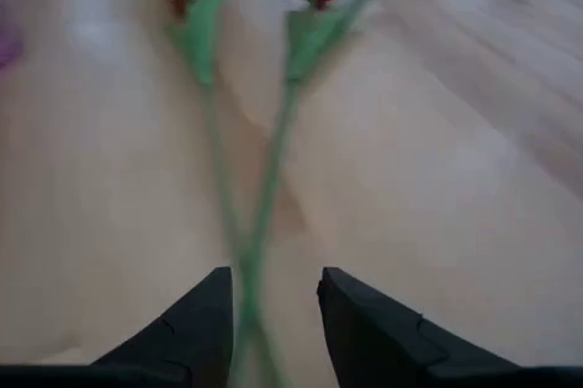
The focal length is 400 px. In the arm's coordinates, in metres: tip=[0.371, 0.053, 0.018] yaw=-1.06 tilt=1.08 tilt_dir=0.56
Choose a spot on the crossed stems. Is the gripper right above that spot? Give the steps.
Crossed stems: pixel (250, 277)
Spot straight below the gripper: (283, 332)
Error right in the image: about -0.011 m
Error up in the image: about 0.021 m
Image right, in the arm's axes = (cos(yaw), sin(yaw)) = (cos(-1.06), sin(-1.06)) = (0.489, -0.872)
Image up, in the arm's axes = (-sin(yaw), cos(yaw)) = (0.872, 0.489)
Move = error right * image right + error up * image up = -0.011 * (0.489, -0.872) + 0.021 * (0.872, 0.489) = (0.013, 0.020) m
Target = tip + move = (0.371, 0.053) + (0.013, 0.020) = (0.384, 0.073) m
Length of the move = sqrt(0.013^2 + 0.020^2) = 0.024 m
Lined up (within 0.02 m)? 0.024 >= 0.02, so no
